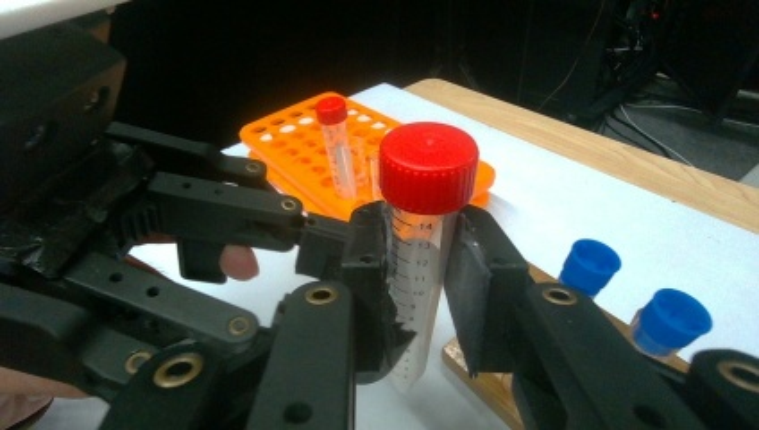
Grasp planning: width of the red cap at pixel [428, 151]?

The red cap at pixel [428, 151] measures 0.017 metres across.

